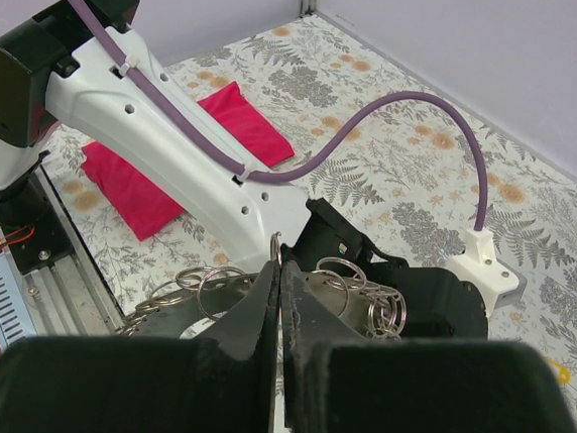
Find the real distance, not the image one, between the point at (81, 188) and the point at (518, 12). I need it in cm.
They're about 75.5 cm apart.
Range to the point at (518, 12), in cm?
64.0 cm from the camera.
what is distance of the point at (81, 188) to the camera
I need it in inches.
The depth is 23.9 in.
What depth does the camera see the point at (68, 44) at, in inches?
Roughly 8.8 in.
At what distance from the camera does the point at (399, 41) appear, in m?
That's 0.850 m.
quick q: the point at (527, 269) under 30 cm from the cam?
no
